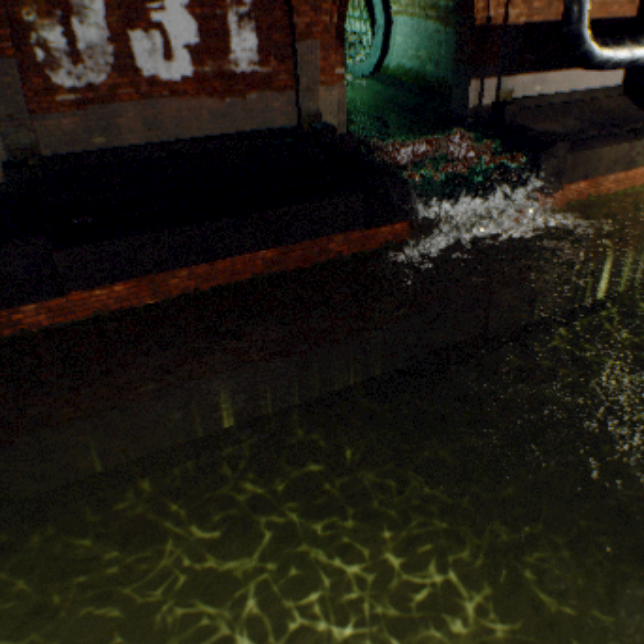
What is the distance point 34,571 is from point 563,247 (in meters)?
12.4

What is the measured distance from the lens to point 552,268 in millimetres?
14061

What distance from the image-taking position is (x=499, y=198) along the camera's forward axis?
40.8 feet

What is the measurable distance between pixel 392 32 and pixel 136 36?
9.01m

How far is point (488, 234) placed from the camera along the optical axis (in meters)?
12.9

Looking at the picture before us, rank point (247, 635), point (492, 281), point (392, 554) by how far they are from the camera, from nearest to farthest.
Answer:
point (247, 635) < point (392, 554) < point (492, 281)

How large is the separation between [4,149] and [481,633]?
10.7m

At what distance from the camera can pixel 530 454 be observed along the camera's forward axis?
12.2m

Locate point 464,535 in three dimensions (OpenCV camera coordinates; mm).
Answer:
(2573, 3799, 10591)

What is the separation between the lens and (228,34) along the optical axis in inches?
421

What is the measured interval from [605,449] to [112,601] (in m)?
9.75

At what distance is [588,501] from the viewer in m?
11.3

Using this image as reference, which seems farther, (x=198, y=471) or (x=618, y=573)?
(x=198, y=471)

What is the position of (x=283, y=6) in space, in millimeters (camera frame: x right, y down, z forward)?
(-643, -5671, 10839)

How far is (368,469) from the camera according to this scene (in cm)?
1183

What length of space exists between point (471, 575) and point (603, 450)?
4.47 m

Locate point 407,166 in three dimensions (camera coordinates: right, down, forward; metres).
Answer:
(1.80, -3.19, 12.16)

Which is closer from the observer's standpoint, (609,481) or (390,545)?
(390,545)

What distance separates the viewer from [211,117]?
11250 mm

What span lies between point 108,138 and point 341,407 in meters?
6.69

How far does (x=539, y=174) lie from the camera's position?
12290 millimetres

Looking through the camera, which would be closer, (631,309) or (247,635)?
(247,635)

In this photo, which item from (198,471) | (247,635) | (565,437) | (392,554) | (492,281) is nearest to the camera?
(247,635)
